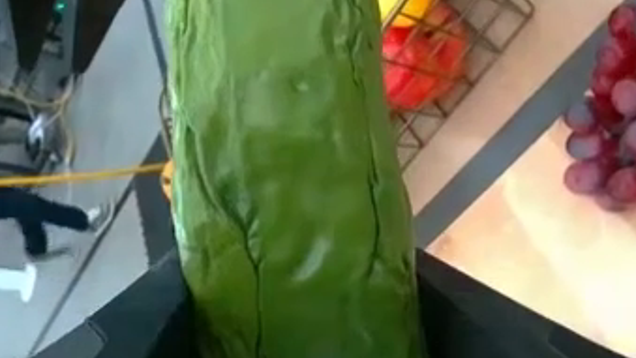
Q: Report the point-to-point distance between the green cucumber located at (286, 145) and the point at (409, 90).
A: 13.4 inches
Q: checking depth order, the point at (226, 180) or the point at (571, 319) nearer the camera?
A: the point at (226, 180)
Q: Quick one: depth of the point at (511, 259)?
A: 15.2 inches
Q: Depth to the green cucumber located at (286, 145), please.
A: 3.1 inches
